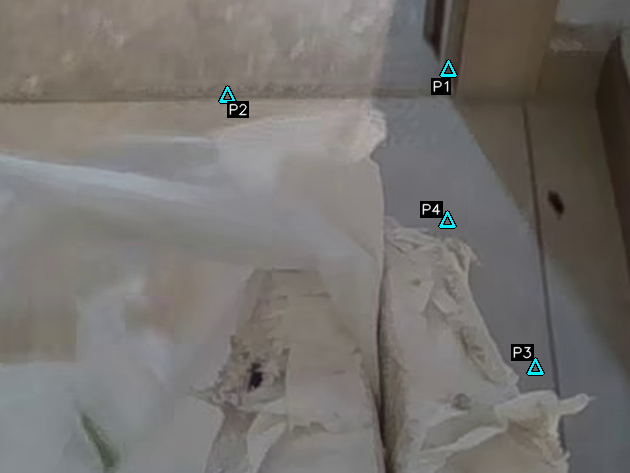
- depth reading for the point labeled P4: 0.848 m
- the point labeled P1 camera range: 0.910 m
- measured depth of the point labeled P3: 0.772 m
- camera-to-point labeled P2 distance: 0.929 m
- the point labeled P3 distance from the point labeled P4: 0.151 m
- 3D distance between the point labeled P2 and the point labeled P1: 0.204 m
